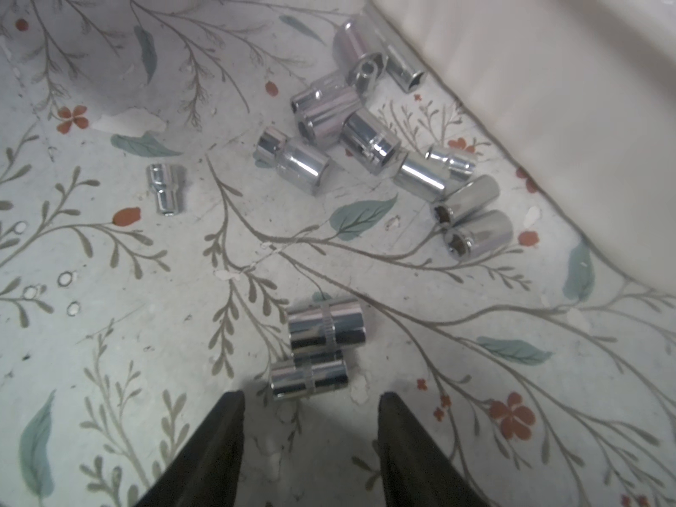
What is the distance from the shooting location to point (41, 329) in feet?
0.307

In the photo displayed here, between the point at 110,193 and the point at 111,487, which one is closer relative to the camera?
the point at 111,487

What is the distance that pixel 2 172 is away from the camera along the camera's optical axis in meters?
0.105

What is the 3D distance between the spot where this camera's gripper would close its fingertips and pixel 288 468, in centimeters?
2.1

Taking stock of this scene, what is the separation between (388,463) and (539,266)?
0.099 m

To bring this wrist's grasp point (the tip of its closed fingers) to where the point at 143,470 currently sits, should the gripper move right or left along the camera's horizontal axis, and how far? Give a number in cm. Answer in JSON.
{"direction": "left", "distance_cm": 5.5}

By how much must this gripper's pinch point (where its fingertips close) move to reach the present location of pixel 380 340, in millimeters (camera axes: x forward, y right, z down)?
(17, 26, -18)

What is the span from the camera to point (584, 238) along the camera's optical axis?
0.138 m

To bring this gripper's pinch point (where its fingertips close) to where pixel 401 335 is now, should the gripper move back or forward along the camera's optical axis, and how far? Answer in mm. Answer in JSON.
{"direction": "forward", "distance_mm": 19}

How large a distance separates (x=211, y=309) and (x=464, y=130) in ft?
0.459

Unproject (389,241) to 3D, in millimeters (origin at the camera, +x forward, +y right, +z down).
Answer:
(124, 21, -5)

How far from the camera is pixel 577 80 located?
99 mm

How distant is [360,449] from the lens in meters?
0.102

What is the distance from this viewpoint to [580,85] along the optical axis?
0.099 m

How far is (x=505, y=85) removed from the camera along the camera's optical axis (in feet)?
0.394

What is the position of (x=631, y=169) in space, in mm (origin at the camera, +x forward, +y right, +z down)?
(103, 95, -26)

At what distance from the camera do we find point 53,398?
8.9 centimetres

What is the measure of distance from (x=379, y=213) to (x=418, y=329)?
4.8 centimetres

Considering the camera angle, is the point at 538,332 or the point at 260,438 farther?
the point at 538,332

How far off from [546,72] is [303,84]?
0.098 meters

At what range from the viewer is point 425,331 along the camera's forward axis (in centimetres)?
11.7

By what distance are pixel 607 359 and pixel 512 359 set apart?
1.53 inches

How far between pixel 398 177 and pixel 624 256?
9.2cm

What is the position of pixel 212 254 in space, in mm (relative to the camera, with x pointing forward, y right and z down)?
(111, -51, 0)
